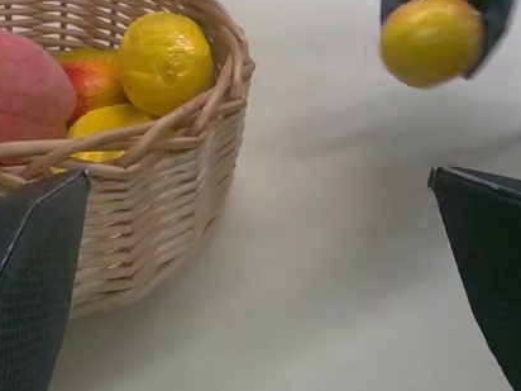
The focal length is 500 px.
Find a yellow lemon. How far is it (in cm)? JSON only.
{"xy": [163, 58], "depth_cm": 23.8}
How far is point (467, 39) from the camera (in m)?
0.239
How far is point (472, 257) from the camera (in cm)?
8.7
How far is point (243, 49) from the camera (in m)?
0.235
